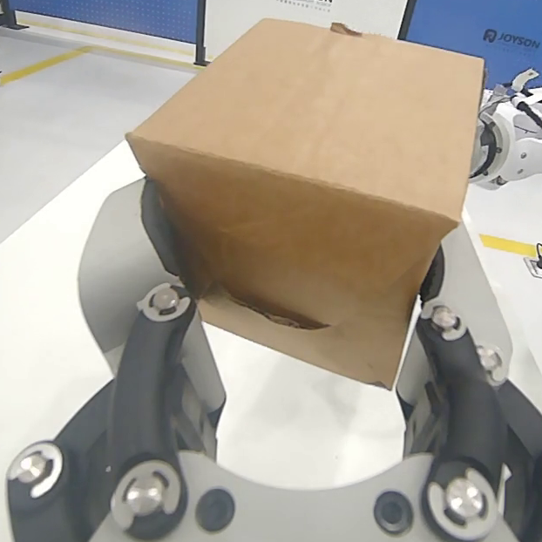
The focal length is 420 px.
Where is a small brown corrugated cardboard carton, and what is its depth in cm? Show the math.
Position in the image: (310, 166)
Edges: (134, 153), (453, 227)
Apparent size = √((453 - 134)² + (227 - 153)²) = 327 px
True size ≈ 7.4 cm
Depth = focal length · true size / apparent size = 420 · 7.4 / 327 = 9.5 cm
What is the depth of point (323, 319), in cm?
11.8
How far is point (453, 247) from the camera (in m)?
0.105
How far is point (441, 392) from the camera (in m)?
0.079
